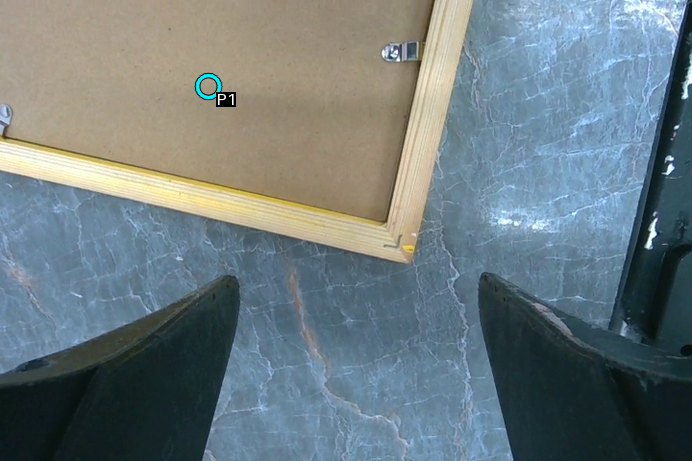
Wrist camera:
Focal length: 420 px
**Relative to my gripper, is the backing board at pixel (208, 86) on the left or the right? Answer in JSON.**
{"result": "left"}

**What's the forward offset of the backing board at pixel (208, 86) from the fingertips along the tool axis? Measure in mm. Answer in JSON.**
{"result_mm": 98}

